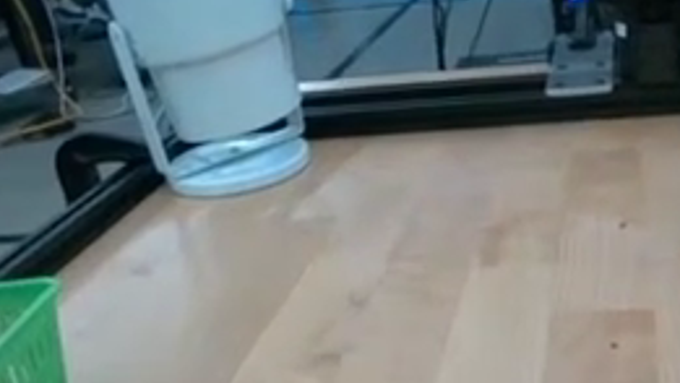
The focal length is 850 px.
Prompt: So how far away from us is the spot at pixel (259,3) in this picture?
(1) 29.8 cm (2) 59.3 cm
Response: 2

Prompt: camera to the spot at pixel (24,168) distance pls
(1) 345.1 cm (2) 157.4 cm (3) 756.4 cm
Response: 1

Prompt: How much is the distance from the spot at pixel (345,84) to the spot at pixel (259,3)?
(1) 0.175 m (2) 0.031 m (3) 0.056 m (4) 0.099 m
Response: 1

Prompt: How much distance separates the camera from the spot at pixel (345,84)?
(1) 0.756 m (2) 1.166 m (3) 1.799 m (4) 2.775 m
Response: 1

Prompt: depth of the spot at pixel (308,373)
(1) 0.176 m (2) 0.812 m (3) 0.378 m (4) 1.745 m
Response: 3

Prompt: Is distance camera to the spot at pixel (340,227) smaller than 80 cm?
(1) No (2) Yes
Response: 2

